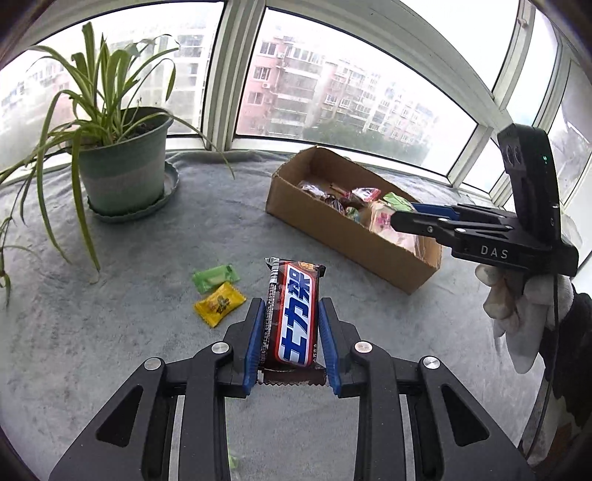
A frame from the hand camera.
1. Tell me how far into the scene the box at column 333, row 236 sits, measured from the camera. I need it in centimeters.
29.5
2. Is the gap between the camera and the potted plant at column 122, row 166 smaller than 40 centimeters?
Yes
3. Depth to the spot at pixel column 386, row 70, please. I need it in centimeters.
38.1
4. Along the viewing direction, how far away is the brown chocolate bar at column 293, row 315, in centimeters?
10.4
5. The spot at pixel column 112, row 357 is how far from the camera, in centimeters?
14.2
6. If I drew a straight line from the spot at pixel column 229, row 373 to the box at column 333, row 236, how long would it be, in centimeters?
24.7
